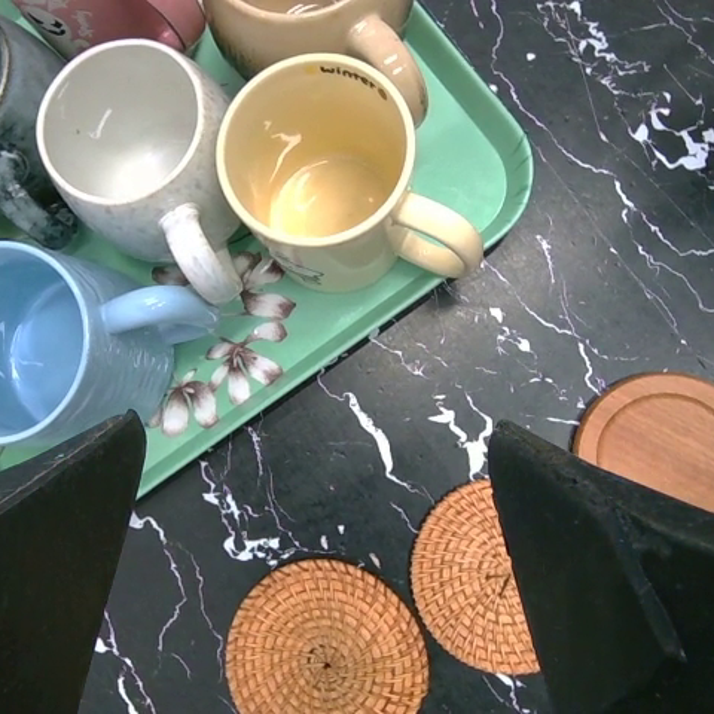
Q: Would the gripper fingertips be able to reach the white mug at (x=130, y=115) by moving at most 130 mm in a straight line? Return JSON.
A: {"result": false}
Q: Given that the white mug at (x=130, y=115) won't move, must the tan mug at (x=316, y=156) go left or right to reach it? Return JSON.
A: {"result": "left"}
Q: From the camera's view, to reach the light blue mug at (x=34, y=342), which way must the tan mug at (x=316, y=156) travel horizontally? Return JSON.
A: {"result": "left"}
